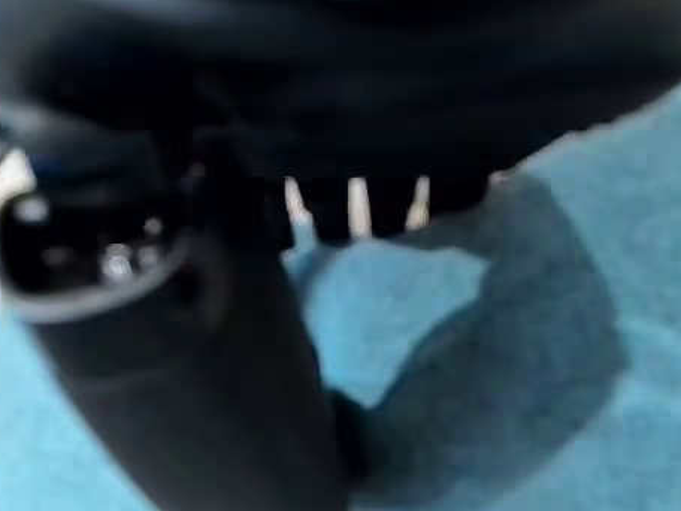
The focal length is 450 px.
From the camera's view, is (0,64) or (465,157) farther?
(465,157)

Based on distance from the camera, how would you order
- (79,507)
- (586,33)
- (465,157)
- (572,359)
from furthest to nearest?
(79,507), (572,359), (465,157), (586,33)

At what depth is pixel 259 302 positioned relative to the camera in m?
0.07

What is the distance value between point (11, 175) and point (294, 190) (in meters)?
0.33

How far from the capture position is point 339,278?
0.14 meters

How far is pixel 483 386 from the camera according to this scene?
0.12 m

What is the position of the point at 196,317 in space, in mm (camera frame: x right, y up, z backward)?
(-18, -8, -58)

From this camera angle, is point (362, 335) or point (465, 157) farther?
point (362, 335)

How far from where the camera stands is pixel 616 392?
106 mm

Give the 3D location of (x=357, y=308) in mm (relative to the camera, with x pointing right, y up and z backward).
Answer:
(5, -16, -138)

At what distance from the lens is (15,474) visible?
0.18 m

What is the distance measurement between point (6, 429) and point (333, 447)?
0.17 meters

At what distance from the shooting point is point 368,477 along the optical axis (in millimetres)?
121

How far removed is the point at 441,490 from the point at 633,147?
10.5 centimetres

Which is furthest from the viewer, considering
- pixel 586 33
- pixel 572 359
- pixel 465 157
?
pixel 572 359

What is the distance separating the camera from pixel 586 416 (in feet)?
0.35

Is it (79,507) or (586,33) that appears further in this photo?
(79,507)

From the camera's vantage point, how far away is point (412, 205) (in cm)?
13.5

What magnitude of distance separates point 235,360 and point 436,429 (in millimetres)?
76

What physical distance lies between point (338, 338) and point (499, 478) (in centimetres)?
5.9

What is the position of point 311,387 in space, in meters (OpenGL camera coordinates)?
(-0.005, -0.023, -0.078)

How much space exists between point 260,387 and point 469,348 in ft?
0.23

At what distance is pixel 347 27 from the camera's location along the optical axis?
1.88 inches
